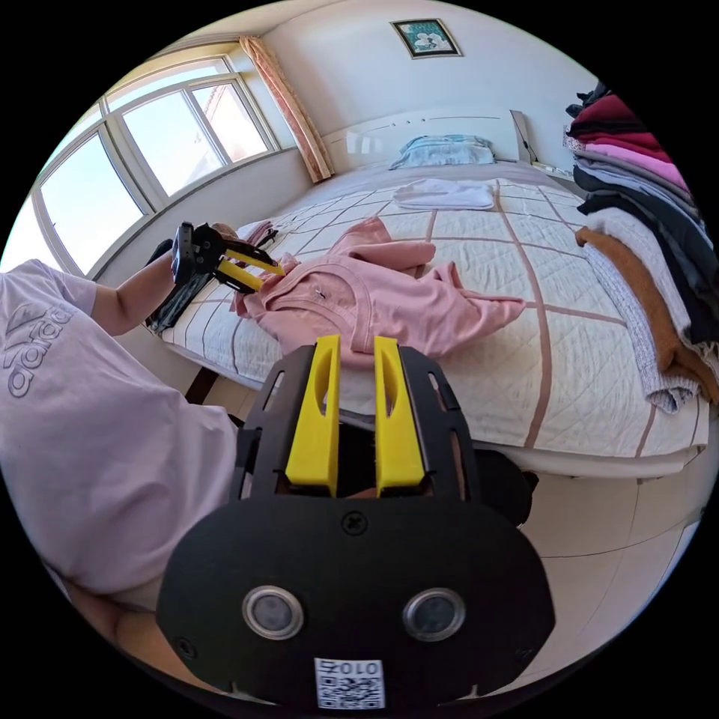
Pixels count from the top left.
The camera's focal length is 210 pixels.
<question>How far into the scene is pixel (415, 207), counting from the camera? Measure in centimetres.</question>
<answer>55.1 centimetres</answer>
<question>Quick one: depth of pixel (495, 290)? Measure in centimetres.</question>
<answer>27.9 centimetres</answer>
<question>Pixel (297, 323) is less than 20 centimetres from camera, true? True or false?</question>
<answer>false</answer>
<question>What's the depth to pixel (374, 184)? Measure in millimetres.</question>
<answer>1026 millimetres</answer>
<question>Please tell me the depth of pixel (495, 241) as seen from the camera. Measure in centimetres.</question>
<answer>35.4 centimetres</answer>
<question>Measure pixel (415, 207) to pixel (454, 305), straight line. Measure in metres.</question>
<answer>0.577 metres</answer>
